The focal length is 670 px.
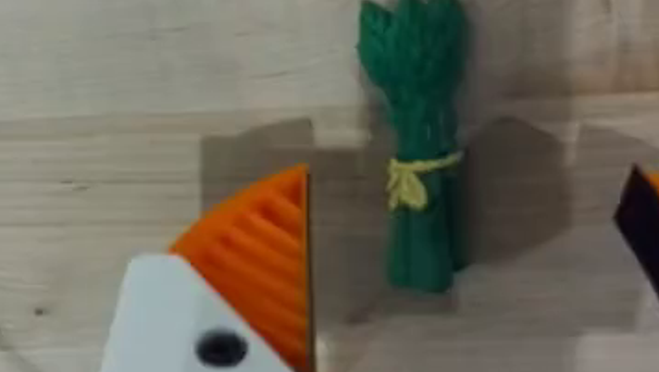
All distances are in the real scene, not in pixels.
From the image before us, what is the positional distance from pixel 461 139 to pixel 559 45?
3.6 centimetres

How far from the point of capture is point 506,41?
15.7 cm

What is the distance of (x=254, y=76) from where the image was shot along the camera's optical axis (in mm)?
161

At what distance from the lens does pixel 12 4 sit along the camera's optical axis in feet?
0.52

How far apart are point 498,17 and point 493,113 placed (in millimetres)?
25

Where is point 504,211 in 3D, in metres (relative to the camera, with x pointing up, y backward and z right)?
(-0.007, -0.175, 0.045)

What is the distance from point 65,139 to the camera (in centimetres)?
16.8

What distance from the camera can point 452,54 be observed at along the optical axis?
0.504 feet

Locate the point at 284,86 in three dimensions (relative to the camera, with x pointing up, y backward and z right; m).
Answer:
(0.024, -0.162, -0.011)

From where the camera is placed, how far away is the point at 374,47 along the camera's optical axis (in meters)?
0.15

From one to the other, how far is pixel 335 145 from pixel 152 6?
0.178ft

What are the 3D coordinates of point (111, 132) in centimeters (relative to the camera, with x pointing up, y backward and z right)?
(1.3, -16.7, -5.4)

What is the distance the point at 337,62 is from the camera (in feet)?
0.52

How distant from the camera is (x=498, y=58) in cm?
15.9

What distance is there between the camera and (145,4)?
15.5 centimetres
